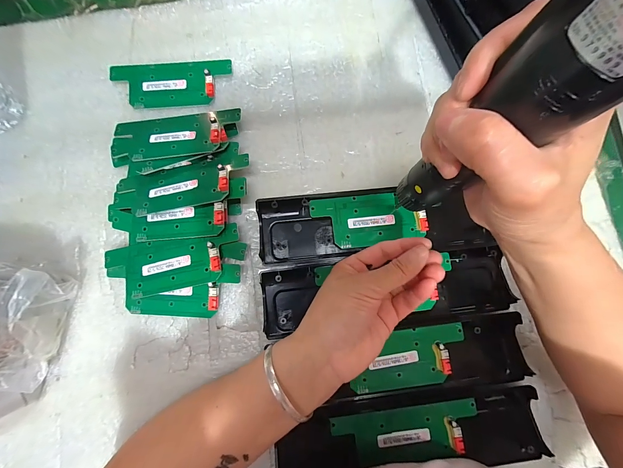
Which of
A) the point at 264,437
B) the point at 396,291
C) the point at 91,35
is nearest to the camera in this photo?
the point at 264,437

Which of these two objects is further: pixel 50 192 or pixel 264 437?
pixel 50 192

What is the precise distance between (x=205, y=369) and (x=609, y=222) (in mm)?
457

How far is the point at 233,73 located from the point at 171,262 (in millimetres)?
227

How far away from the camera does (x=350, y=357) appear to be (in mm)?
188

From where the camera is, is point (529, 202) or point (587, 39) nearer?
point (587, 39)

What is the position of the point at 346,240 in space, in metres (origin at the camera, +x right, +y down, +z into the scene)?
(0.037, 0.006, 0.279)

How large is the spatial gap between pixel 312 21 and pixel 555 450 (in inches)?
20.80

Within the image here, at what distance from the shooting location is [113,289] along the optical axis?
27.9 centimetres

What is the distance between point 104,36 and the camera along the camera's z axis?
32.1cm

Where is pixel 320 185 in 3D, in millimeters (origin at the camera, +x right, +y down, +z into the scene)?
(10, -53, 298)

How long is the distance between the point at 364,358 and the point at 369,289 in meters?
0.049

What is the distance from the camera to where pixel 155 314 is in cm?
27.7

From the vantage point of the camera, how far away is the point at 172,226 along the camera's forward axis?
266mm

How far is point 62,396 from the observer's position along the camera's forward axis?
26.3cm

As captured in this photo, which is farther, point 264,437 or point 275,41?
point 275,41

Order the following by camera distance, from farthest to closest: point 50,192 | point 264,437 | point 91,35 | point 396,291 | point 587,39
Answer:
point 91,35, point 50,192, point 396,291, point 264,437, point 587,39

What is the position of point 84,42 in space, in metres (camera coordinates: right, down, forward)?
(-0.269, -0.227, 0.320)

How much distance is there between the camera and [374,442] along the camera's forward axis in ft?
0.820

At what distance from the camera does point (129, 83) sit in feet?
1.019

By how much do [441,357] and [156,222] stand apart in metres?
0.309

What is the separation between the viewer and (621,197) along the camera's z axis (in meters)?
0.310

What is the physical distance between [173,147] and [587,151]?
0.311 m
